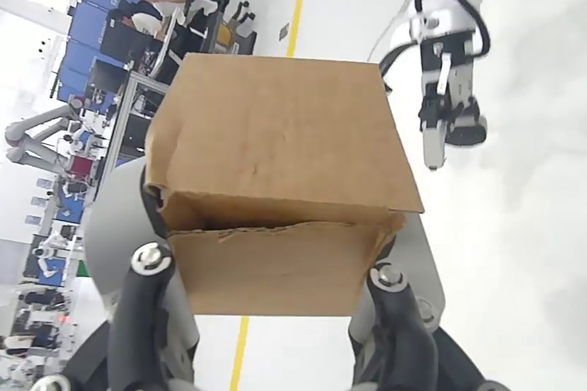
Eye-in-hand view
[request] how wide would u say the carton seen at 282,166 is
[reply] 3.1 inches.
